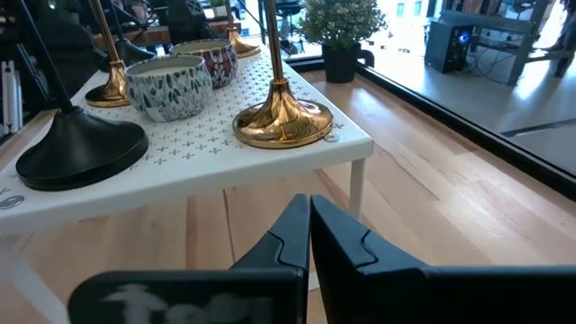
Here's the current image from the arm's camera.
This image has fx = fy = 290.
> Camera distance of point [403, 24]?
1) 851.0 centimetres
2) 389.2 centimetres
2) 389.2 centimetres
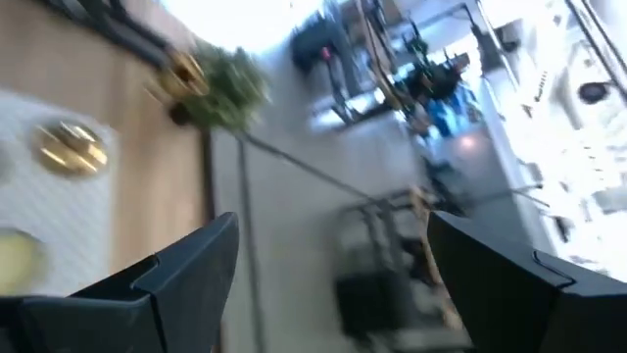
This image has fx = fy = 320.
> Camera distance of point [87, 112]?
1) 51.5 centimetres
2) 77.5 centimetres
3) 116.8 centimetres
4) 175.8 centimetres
1) 51.5 centimetres
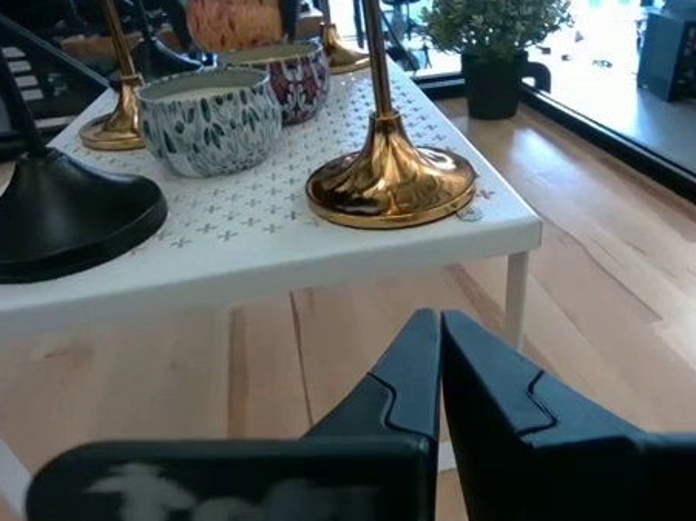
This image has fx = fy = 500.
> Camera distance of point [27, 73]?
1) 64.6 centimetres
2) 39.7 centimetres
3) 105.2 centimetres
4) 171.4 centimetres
4) 171.4 centimetres
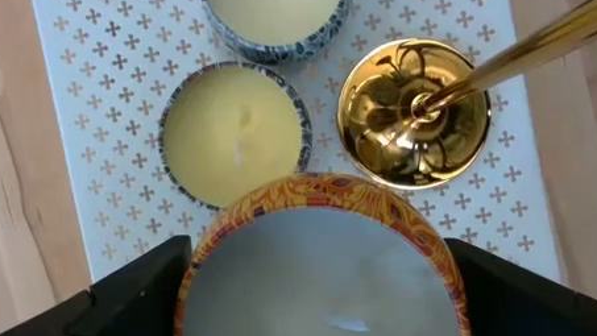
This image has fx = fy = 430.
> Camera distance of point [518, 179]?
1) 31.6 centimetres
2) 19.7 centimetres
2) 19.7 centimetres
